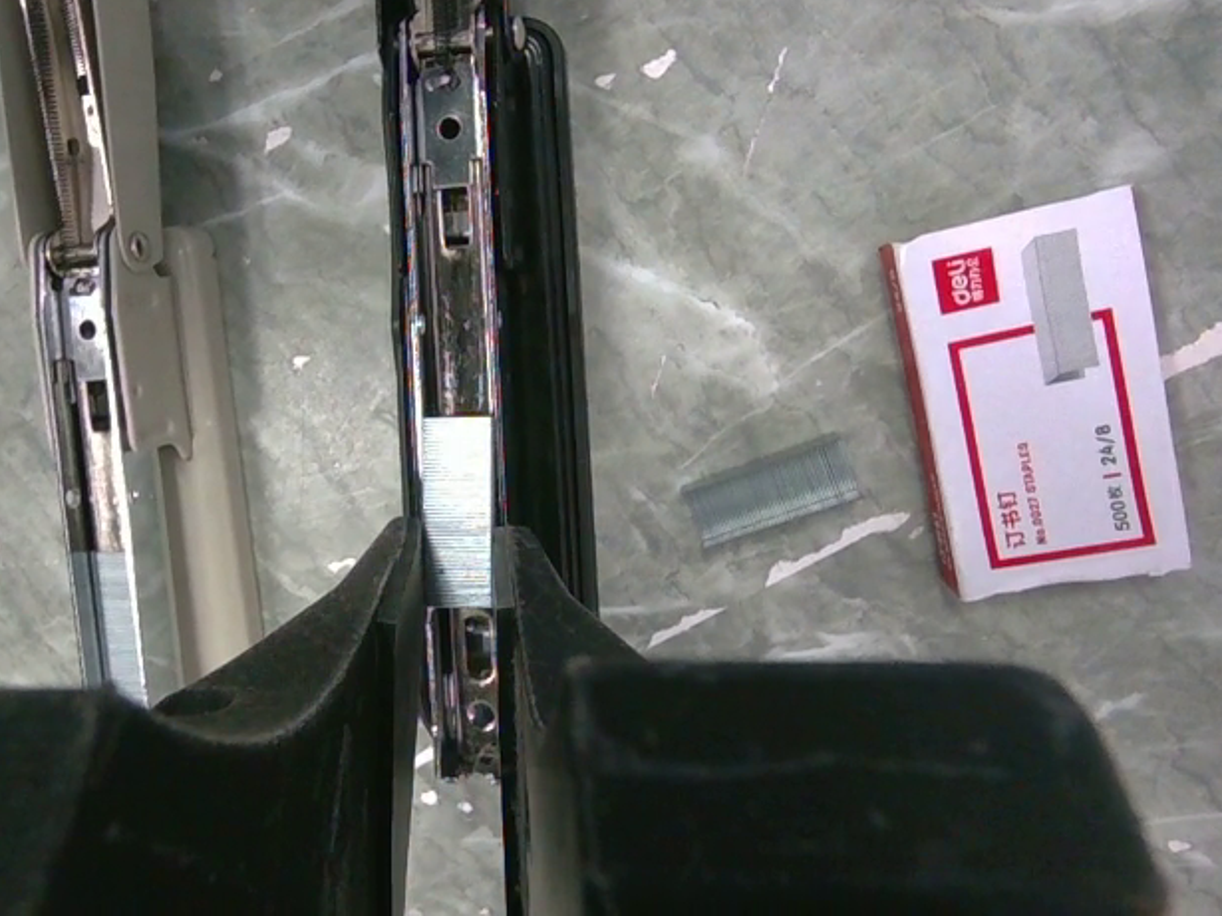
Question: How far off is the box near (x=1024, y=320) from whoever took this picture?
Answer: Depth: 15.1 centimeters.

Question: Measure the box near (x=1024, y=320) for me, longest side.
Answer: About 6.6 centimeters.

